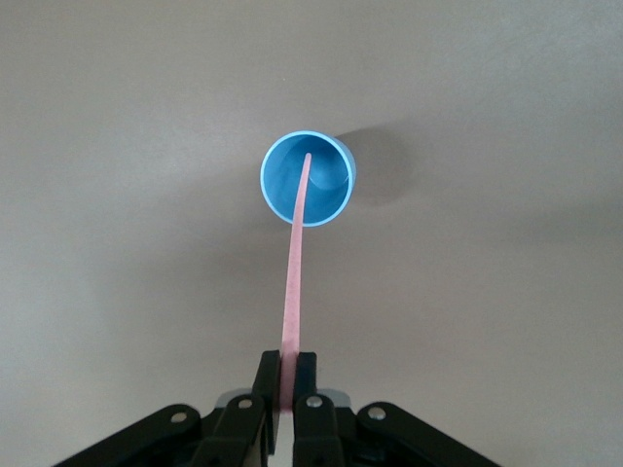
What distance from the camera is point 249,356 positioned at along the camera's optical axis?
1.573 ft

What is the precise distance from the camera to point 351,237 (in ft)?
1.35

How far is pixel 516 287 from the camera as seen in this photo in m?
0.39

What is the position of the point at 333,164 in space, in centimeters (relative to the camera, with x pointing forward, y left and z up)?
(37.3, -1.9, 6.9)

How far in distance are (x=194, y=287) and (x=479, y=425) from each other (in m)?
0.39

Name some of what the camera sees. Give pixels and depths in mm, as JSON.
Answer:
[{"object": "blue cup", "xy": [307, 179], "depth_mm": 302}, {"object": "chopstick", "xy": [295, 268], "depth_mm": 204}]

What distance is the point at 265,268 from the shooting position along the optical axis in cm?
43.9

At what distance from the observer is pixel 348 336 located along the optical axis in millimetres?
447

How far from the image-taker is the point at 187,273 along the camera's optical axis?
0.47 meters

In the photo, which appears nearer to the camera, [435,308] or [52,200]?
[435,308]

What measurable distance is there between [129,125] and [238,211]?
0.16 m

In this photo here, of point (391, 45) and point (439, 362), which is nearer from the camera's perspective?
point (391, 45)

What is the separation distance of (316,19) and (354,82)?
68 millimetres

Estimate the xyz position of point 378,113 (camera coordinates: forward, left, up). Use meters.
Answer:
(0.371, -0.063, 0.120)

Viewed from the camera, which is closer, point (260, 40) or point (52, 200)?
point (260, 40)

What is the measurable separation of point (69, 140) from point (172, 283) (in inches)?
8.30

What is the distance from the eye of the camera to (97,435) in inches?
22.89

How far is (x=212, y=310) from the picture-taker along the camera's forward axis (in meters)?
0.47
